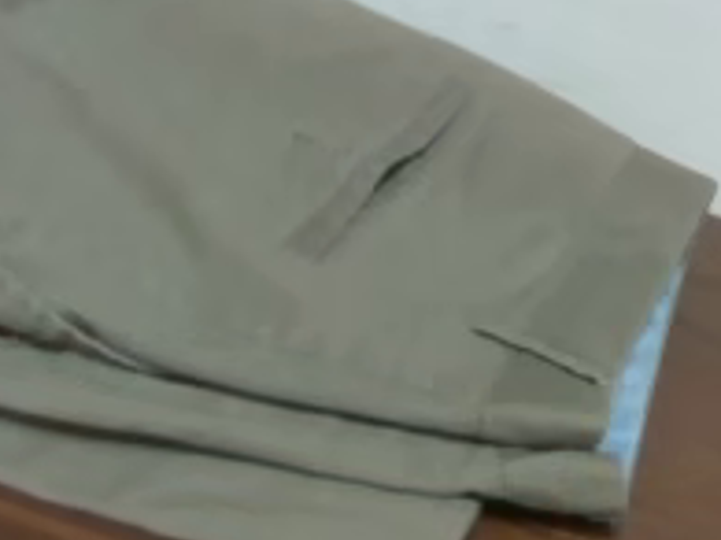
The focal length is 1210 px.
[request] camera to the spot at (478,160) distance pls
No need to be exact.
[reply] Estimated at 47 cm.
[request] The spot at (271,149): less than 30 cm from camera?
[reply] no
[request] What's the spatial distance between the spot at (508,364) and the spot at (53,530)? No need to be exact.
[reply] They're about 14 cm apart.
